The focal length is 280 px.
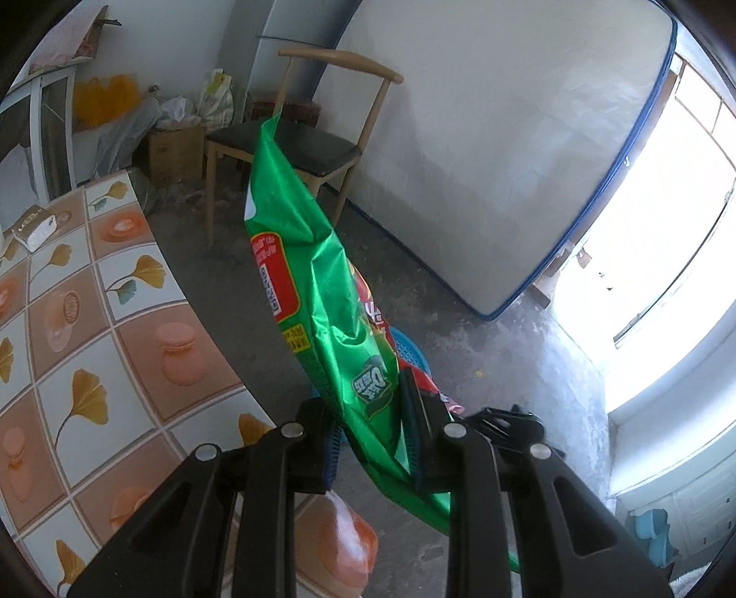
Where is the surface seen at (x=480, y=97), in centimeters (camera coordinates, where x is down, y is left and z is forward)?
(-76.7, -40.0, 75.3)

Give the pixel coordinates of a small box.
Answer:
[37, 228]

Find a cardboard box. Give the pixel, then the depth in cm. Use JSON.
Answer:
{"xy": [172, 150], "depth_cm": 88.3}

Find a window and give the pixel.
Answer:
(667, 239)

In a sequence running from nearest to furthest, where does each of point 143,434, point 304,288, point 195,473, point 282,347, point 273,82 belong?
point 195,473
point 304,288
point 143,434
point 282,347
point 273,82

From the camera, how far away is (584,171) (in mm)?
649

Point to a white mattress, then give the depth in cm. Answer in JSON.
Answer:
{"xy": [497, 138], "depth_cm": 79.2}

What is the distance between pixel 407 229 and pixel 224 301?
0.789m

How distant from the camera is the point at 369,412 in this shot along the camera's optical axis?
3.76 inches

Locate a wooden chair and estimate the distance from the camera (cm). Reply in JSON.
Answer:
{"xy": [299, 138], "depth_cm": 69.4}

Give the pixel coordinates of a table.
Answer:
[92,322]

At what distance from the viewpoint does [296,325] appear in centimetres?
8.5

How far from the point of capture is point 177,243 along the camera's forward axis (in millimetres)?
810

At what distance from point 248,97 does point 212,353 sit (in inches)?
50.54

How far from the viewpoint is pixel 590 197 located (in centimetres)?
67.1

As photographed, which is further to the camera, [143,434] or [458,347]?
[458,347]

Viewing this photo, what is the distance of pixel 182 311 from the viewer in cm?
20.3

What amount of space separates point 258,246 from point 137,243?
0.822 ft

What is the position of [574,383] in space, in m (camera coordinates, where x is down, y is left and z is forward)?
(0.362, -1.005, 1.085)

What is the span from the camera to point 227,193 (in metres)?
1.073

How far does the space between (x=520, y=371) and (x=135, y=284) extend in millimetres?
1171

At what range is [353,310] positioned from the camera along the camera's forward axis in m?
0.097
